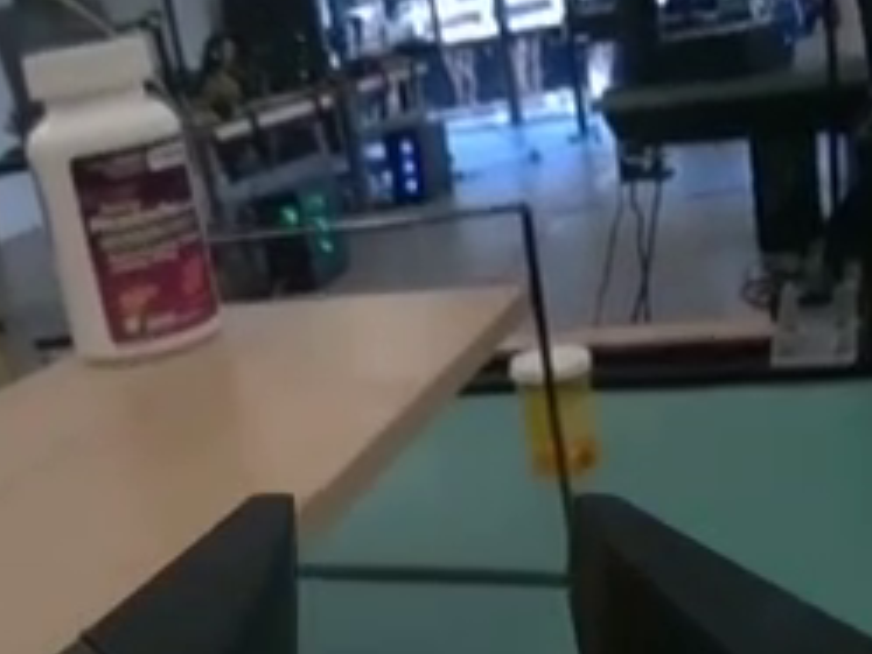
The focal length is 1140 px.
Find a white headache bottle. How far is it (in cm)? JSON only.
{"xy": [106, 152], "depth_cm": 45.8}
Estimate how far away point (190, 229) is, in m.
0.48
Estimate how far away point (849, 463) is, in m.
0.59
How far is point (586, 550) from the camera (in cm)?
9.8
